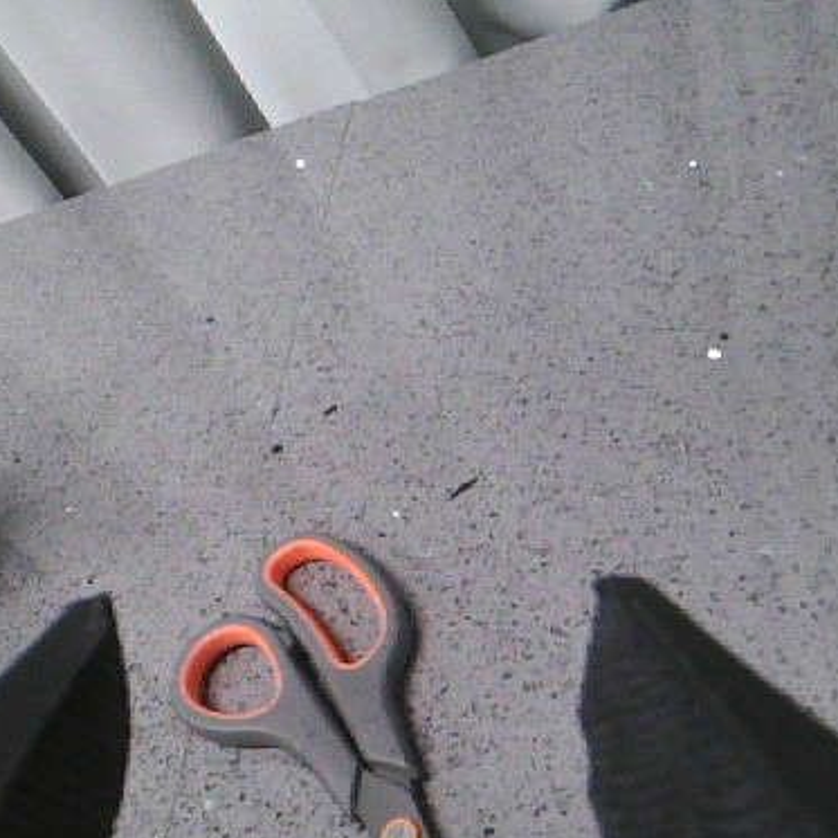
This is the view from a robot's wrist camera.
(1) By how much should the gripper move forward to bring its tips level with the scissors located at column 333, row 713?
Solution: Roughly 17.4 centimeters.
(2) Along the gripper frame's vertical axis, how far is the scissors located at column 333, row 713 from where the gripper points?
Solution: Down 14.1 centimeters.
